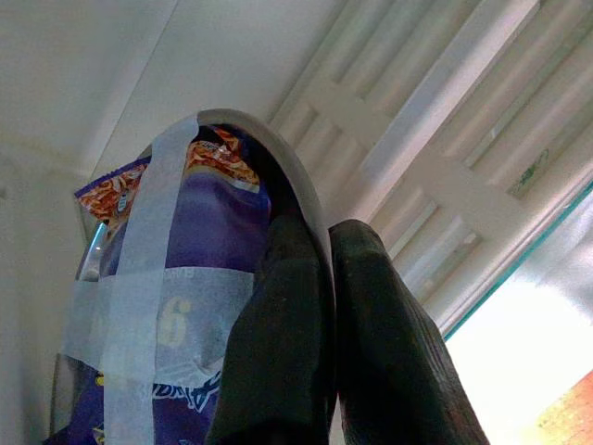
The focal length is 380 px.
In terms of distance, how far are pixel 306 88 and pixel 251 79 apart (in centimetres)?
4.5

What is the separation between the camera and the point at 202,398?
0.090 m

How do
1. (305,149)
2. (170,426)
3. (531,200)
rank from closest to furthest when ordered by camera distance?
(170,426) < (531,200) < (305,149)

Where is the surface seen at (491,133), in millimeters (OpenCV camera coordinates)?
(109, -48, 206)

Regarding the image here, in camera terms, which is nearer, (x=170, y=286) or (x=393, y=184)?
(x=170, y=286)

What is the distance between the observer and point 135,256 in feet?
0.378

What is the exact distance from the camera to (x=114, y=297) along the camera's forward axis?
117 millimetres

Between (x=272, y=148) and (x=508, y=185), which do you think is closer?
(x=272, y=148)

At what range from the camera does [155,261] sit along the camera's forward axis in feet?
0.355

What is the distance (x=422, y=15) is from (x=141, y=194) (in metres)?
0.221

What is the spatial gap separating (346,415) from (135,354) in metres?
0.066

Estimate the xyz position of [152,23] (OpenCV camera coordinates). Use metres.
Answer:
(-0.094, -0.127, 0.238)

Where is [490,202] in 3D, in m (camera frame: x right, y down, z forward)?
(0.105, -0.009, 0.201)

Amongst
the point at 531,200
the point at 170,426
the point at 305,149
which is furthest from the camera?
the point at 305,149

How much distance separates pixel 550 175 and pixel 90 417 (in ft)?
0.722

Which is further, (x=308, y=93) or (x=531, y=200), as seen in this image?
(x=308, y=93)

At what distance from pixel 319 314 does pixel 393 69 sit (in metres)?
0.236

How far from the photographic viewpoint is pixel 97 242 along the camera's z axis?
0.156 m

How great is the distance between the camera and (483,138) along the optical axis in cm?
20.9

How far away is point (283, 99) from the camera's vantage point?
321 mm

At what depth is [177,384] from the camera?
3.67 inches

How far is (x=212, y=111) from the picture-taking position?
127mm

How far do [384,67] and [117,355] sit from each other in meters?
0.239
